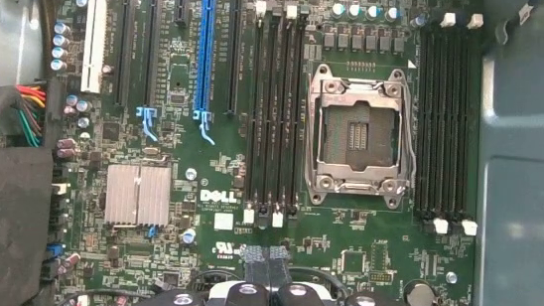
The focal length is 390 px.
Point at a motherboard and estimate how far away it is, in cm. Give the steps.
Position in the image: (272, 88)
Edge pixels: (64, 112), (477, 125)
Apparent span = sqrt((477 - 64)^2 + (125 - 112)^2) = 413 px
Physical span: about 30.3 cm
Distance from the camera = focal length * physical span / apparent span = 390 * 30.3 / 413 = 28.6 cm
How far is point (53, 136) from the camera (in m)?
0.28
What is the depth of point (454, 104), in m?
0.29
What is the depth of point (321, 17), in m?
0.29
